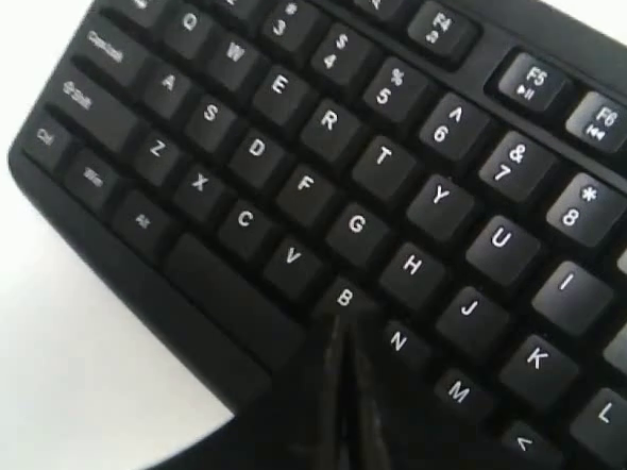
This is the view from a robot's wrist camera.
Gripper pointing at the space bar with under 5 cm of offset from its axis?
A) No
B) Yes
B) Yes
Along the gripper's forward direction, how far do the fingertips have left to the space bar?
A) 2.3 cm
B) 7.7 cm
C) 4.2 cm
C) 4.2 cm
